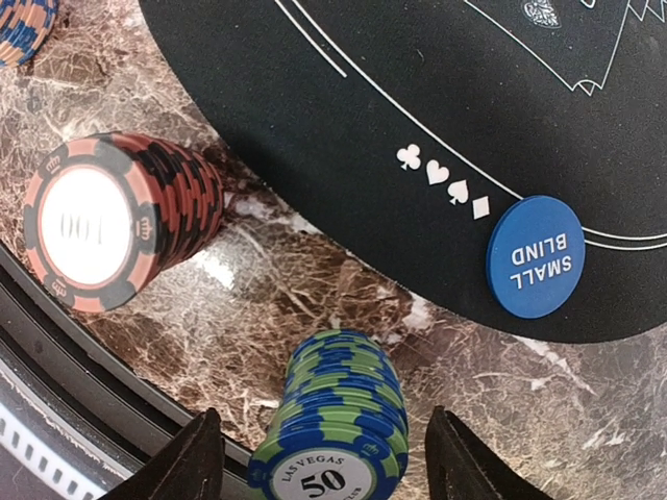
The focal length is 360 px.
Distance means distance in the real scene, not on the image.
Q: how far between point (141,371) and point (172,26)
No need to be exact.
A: Roughly 136 mm.
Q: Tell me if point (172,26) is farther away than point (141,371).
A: nope
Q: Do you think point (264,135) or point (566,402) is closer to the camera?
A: That's point (264,135).
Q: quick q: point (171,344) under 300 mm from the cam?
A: yep
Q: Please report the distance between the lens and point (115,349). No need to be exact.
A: It's 128 mm away.
